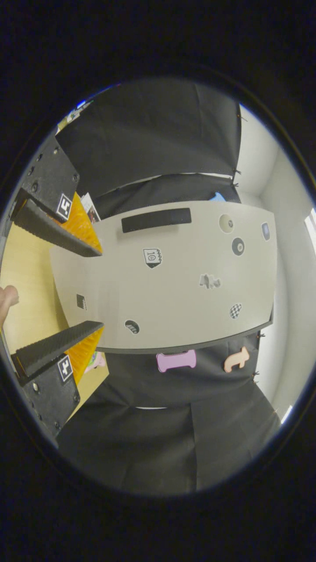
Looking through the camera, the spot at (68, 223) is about 79mm away.
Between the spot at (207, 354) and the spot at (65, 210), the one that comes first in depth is the spot at (65, 210).
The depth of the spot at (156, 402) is 822mm.
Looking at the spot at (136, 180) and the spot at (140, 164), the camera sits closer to the spot at (140, 164).
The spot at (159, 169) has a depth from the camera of 804mm.
